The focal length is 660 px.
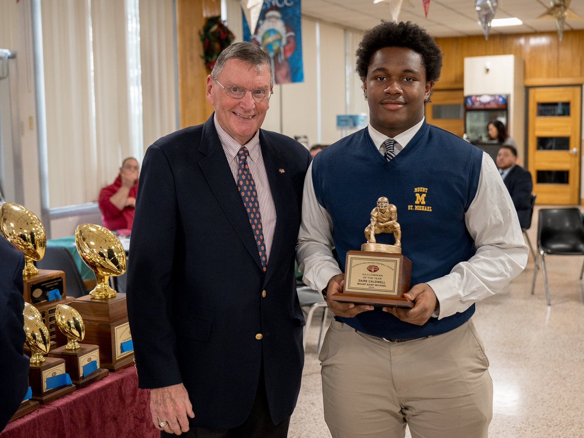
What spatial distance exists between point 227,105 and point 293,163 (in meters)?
0.28

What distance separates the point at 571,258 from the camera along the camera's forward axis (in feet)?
28.5

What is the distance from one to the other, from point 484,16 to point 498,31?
8.60 metres

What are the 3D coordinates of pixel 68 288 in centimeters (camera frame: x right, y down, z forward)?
(-136, 42, 403)

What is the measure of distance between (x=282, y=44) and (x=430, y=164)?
216 inches

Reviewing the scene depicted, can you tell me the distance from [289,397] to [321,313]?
4011 mm

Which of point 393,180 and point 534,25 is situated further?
point 534,25

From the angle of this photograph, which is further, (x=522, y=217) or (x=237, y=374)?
(x=522, y=217)

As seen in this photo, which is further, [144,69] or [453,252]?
[144,69]

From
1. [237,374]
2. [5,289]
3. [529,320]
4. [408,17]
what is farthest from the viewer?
[408,17]

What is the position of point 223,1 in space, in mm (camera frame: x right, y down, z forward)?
(-938, -2986, 9103)

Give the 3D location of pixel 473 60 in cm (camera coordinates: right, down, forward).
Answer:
(360, -314, 1319)

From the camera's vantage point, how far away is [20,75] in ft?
20.6

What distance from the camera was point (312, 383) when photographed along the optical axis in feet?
13.9

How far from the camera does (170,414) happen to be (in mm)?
1804

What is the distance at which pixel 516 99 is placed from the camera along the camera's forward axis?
13.1m

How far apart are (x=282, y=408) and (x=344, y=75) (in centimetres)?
1141

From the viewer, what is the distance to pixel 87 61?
272 inches

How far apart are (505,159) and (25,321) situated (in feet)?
21.3

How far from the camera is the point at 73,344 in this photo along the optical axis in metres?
2.26

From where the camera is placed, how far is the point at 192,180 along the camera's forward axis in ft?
5.94

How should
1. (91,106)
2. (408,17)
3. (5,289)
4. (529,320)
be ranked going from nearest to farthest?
1. (5,289)
2. (529,320)
3. (91,106)
4. (408,17)

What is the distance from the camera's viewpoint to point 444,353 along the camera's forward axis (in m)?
1.74
